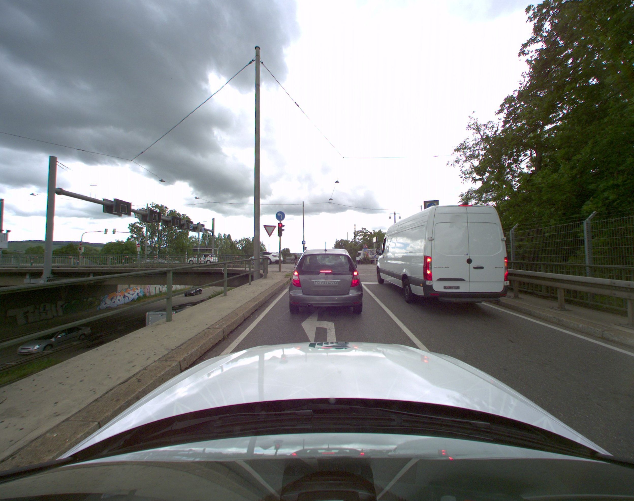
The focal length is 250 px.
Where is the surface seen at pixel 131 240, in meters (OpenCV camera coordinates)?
(-46.28, -2.52, 63.54)

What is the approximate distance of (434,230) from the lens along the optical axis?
17.9ft

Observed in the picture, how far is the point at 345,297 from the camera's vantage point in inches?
216

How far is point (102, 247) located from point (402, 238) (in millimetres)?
75317

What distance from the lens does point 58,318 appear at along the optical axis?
32.3 m

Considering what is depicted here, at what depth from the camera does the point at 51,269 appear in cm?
1789

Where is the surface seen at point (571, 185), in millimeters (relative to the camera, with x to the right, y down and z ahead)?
(9085, -2286, 8403)

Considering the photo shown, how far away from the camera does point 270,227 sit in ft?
52.0

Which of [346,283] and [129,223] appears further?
[129,223]

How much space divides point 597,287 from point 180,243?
89.0 m

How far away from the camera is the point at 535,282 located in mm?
6025

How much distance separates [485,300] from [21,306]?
43.3 m

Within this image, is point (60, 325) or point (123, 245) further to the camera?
point (123, 245)

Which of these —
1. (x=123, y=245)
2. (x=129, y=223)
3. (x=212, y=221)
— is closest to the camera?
(x=212, y=221)

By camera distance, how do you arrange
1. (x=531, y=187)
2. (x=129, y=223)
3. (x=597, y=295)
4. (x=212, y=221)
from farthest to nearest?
1. (x=129, y=223)
2. (x=212, y=221)
3. (x=531, y=187)
4. (x=597, y=295)

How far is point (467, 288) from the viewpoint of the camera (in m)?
5.28

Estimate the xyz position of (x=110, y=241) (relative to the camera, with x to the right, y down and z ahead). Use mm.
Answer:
(-49335, -2029, 61074)

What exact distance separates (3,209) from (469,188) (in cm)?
6592

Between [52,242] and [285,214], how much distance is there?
1659 centimetres

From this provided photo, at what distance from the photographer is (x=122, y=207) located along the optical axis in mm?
23468

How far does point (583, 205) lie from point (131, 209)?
32.0m

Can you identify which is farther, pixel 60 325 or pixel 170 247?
pixel 170 247

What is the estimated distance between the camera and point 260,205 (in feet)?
40.5
